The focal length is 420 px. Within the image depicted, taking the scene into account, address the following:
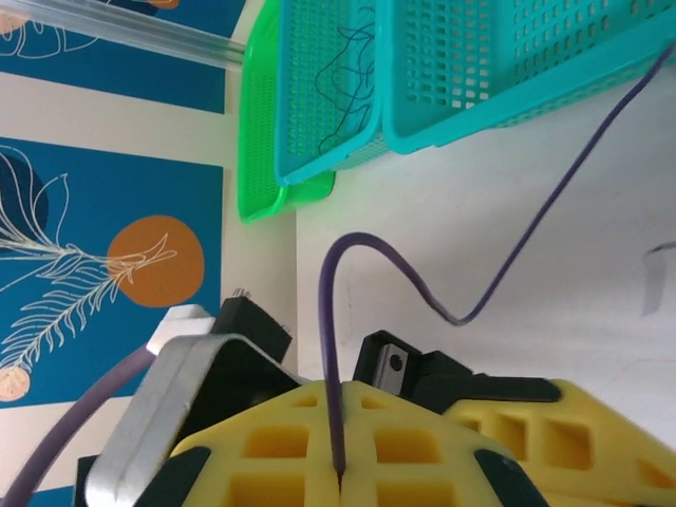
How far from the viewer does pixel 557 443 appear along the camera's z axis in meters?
0.094

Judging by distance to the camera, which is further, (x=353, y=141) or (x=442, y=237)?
(x=442, y=237)

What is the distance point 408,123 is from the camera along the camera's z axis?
1.095 feet

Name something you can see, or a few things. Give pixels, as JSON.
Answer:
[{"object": "bluish strand", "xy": [329, 318]}]

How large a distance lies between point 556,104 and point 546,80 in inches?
3.81

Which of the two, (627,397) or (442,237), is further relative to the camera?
(442,237)

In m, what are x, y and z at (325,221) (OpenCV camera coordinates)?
(-0.016, -0.052, 0.673)

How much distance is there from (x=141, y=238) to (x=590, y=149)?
670 millimetres

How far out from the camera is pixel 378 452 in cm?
7.1

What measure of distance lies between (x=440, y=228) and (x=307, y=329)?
36.0 centimetres

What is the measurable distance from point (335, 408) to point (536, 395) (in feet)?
0.185

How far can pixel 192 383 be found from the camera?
9.3 centimetres

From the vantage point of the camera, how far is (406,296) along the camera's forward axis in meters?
0.473

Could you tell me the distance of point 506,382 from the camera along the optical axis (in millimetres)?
108

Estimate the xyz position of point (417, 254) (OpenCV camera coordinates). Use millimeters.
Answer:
(90, 1, 459)

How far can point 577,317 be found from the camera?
0.294 metres

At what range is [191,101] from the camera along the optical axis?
2.587 feet
